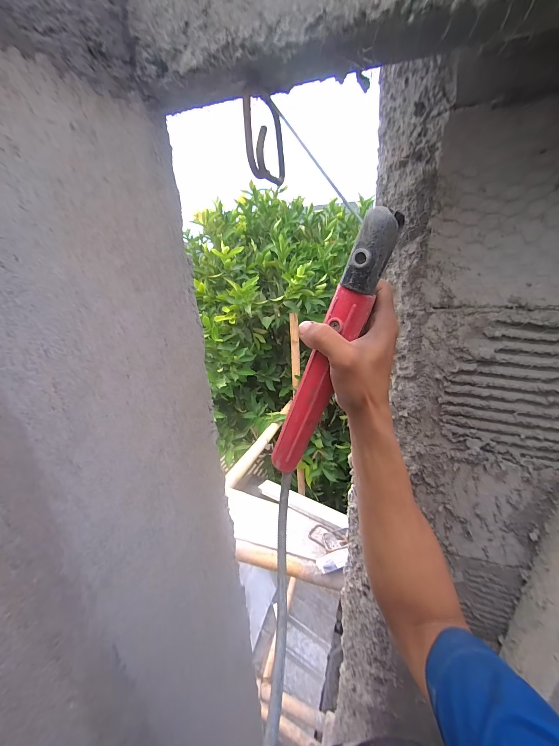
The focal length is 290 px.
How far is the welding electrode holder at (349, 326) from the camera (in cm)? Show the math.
Opposite edges: (389, 208), (285, 473)
Physical size ≈ 26.8 cm
Size in the image = √((389 − 285)² + (473 − 208)²) = 285 px
Depth = focal length × physical size / size in the image = 290 × 26.8 / 285 = 27.3 cm
